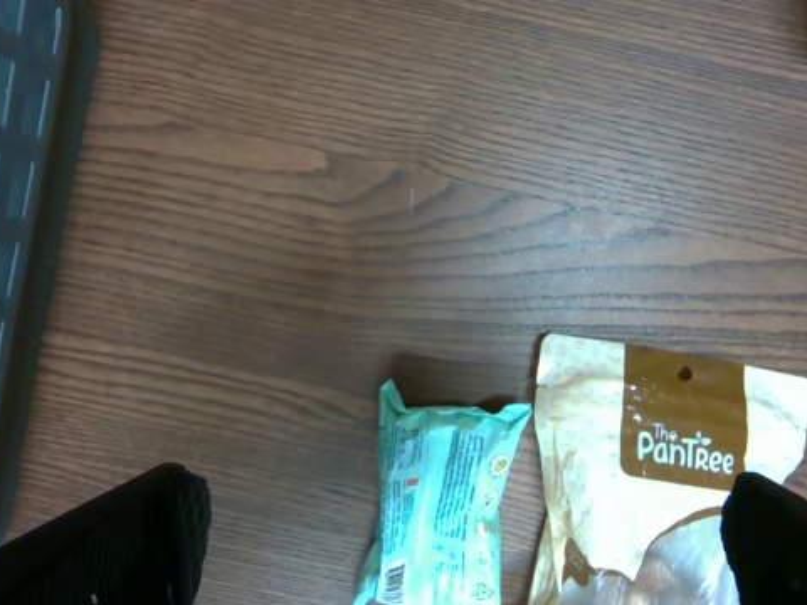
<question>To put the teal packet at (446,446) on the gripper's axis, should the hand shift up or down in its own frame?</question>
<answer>down</answer>
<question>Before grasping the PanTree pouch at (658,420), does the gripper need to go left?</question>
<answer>no</answer>
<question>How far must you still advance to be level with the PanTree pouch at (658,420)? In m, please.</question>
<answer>approximately 0.150 meters</answer>
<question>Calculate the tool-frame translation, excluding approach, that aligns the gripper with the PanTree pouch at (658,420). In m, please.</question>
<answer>right by 0.100 meters, down by 0.101 meters</answer>
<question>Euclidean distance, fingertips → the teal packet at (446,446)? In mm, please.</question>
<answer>approximately 175 millimeters</answer>
